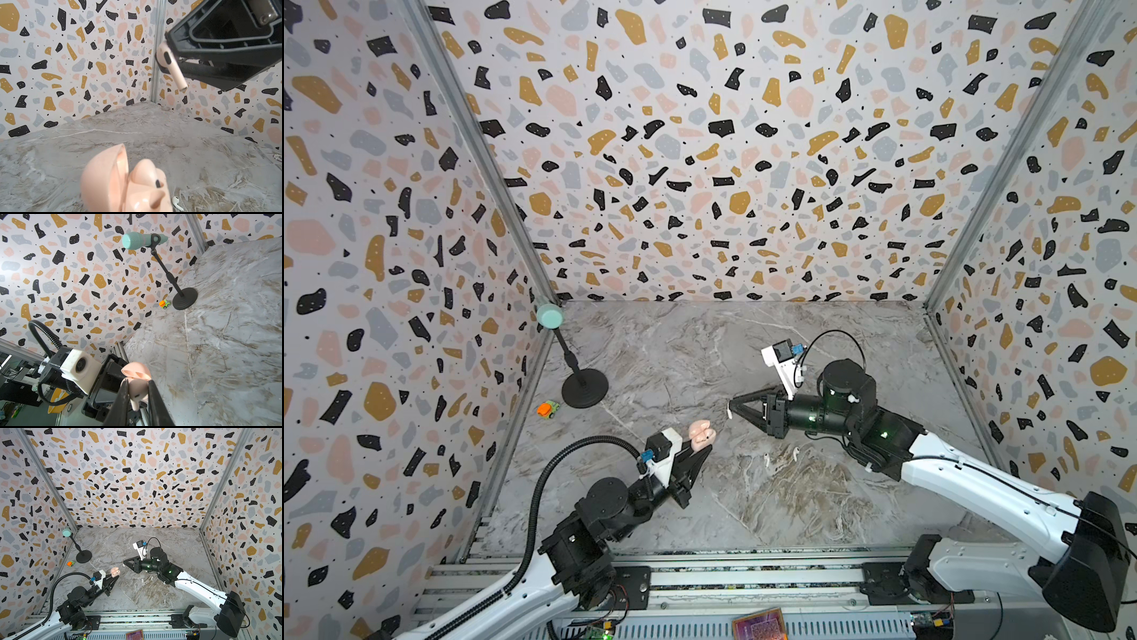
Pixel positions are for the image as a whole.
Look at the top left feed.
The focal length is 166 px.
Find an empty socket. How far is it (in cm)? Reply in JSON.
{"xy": [154, 202], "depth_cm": 7.1}
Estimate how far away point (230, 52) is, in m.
0.104
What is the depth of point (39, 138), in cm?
54.9
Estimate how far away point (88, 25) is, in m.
0.621
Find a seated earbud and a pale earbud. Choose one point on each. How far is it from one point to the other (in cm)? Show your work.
Seated earbud: pixel (146, 172), depth: about 8.3 cm
Pale earbud: pixel (170, 65), depth: about 10.3 cm
Gap in the image plane: about 5.8 cm
Depth gap = 10.3 - 8.3 = 2.0 cm
Distance = sqrt(gap in the image plane^2 + depth gap^2) = sqrt(5.8^2 + 2.0^2) = 6.1 cm
